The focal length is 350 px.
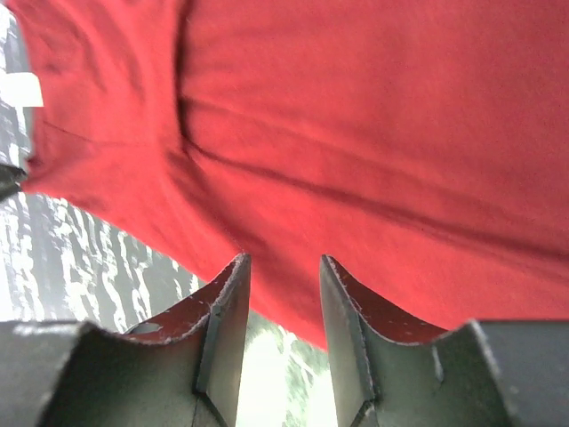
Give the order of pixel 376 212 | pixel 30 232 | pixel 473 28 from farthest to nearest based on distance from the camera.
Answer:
pixel 30 232
pixel 376 212
pixel 473 28

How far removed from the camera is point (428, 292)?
19.2cm

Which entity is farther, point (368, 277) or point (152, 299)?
point (152, 299)

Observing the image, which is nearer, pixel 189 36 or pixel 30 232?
pixel 189 36

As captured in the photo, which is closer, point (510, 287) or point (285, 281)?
point (510, 287)

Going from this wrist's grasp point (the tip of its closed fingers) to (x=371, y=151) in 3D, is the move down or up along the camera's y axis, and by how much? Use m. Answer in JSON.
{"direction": "up", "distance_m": 0.056}

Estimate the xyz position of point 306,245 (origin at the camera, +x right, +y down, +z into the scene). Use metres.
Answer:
(0.012, 0.018, 0.228)

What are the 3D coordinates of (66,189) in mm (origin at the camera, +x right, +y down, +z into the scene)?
(-231, -29, 359)

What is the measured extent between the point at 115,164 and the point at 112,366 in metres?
0.322

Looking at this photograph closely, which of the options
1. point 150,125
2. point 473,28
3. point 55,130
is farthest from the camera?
point 55,130

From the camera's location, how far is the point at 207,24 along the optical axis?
0.235 metres

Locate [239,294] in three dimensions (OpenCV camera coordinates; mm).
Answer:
(-16, 26, 117)

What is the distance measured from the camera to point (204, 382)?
0.228 feet

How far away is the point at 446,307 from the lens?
0.618 ft

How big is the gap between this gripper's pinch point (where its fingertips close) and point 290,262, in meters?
0.089

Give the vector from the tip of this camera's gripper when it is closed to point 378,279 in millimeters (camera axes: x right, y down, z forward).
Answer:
(55, 18, 57)

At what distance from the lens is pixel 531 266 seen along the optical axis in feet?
0.535

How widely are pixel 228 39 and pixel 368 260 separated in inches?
6.64

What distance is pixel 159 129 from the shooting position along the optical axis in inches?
10.71

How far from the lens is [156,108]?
268 millimetres

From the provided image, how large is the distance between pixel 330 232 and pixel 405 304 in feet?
0.199

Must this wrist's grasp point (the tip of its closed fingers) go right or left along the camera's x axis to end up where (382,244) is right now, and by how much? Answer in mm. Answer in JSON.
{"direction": "right", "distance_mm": 56}

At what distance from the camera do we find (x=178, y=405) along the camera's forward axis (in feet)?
0.199

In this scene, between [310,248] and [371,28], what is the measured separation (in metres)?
0.131

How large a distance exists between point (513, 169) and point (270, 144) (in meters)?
0.137

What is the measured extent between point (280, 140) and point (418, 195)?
0.092 meters

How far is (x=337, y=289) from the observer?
104mm
